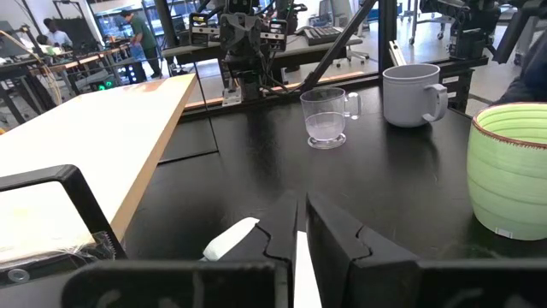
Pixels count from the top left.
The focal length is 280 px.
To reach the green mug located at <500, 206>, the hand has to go right.
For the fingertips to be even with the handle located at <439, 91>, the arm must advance 32 cm.
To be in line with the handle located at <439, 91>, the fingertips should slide 23 cm right.
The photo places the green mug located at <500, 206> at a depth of 23 cm.
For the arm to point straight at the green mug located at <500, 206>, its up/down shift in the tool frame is 6 cm down.
